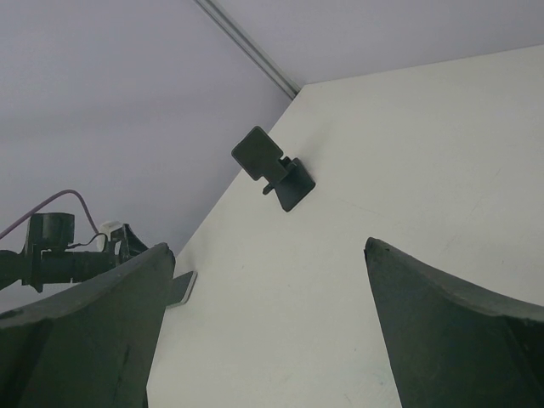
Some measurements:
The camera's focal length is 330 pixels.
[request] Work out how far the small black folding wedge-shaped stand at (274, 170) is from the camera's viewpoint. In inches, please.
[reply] The small black folding wedge-shaped stand at (274, 170) sits about 21.4 inches away.
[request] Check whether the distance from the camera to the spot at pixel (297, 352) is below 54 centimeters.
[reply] yep
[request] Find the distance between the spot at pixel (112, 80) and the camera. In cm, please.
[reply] Approximately 73.3 centimeters.
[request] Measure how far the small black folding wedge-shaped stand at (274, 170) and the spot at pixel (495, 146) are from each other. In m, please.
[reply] About 0.307 meters, straight-line.
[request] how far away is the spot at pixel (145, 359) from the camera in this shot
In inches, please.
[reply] Somewhere near 4.6 inches.
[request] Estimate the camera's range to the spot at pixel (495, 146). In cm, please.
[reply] Roughly 34.2 centimeters from the viewpoint.
